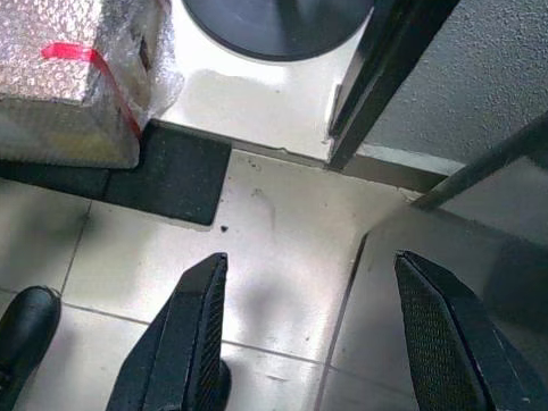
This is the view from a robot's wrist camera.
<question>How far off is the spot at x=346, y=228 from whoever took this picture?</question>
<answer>Its depth is about 724 millimeters.</answer>
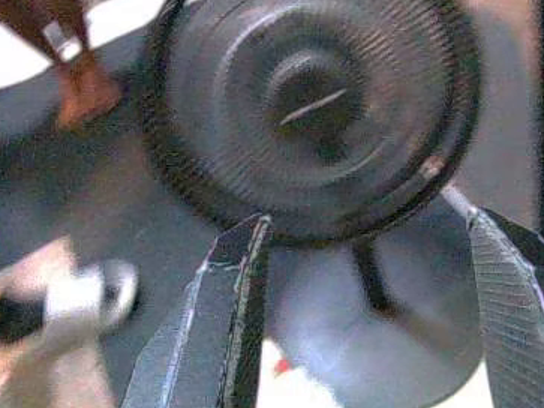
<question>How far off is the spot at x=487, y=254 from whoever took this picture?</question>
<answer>Its depth is about 102 millimeters.</answer>
